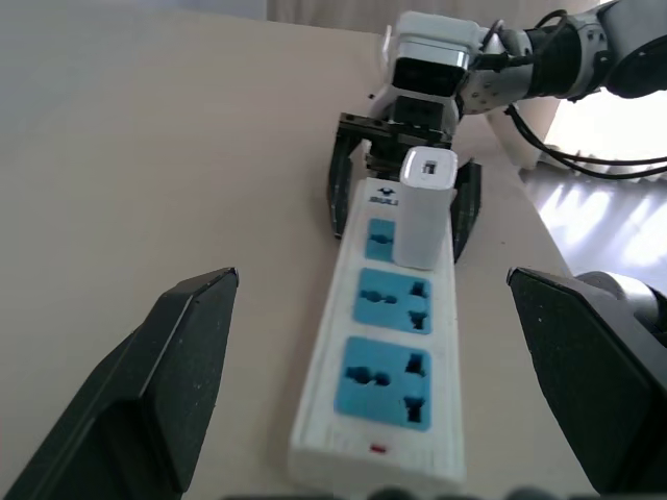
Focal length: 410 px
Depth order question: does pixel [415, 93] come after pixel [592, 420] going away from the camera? Yep
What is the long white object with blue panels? A power strip
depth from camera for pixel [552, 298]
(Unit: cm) 8.3 centimetres
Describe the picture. A robot arm's gripper is at the far end of a white power strip with a white plug-in adapter on it, on a pale table, with two dark gripper fingers in the foreground.
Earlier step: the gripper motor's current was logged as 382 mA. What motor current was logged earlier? The gripper motor's current was logged as 382 mA.
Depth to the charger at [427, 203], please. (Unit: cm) 17.2 centimetres
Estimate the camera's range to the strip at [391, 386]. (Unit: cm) 14.6 centimetres
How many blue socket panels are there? Three
